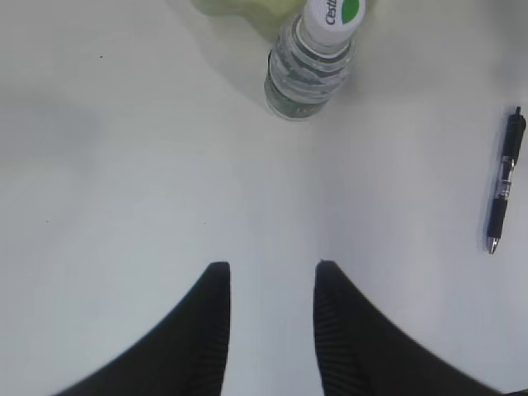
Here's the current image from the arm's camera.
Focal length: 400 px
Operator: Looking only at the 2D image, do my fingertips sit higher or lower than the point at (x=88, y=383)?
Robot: Higher
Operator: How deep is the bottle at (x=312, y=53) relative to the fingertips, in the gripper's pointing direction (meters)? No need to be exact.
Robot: Around 0.17 meters
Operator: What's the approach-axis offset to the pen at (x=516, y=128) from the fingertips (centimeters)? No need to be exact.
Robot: Around 29 centimeters
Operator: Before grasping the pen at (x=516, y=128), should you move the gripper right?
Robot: Yes
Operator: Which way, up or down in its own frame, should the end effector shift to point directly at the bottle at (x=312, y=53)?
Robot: Up
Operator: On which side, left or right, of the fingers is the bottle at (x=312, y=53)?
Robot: Right
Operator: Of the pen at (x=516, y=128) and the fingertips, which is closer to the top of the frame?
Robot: The pen at (x=516, y=128)
